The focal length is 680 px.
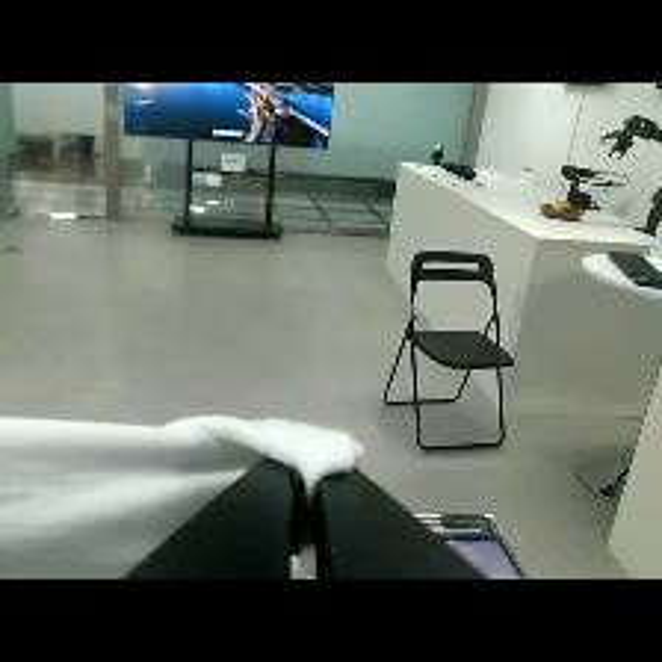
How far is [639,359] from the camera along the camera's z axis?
2.510 m

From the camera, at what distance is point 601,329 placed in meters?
2.452

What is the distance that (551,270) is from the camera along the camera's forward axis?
234.8 cm

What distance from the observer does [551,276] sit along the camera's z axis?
92.81 inches

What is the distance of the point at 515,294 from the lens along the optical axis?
244.6 centimetres

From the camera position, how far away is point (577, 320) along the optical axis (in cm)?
243.2

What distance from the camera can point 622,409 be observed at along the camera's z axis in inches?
102.09

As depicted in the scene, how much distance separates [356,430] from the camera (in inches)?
90.15

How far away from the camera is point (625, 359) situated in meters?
2.507

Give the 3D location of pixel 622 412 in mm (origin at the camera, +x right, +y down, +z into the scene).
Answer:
(1273, 170, 2601)
